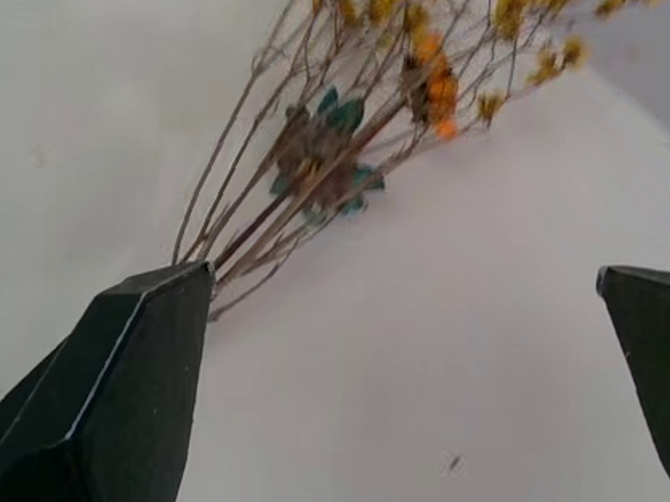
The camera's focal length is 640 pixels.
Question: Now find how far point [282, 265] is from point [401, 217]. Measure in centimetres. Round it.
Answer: Roughly 6 centimetres in a straight line.

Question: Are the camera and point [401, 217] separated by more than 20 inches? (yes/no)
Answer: No

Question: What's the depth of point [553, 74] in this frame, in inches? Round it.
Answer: It's roughly 12 inches from the lens.

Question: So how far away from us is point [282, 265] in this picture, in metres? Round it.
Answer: It's roughly 0.22 metres from the lens.

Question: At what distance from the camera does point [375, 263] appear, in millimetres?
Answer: About 237 millimetres.

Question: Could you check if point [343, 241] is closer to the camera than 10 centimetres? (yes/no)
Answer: No

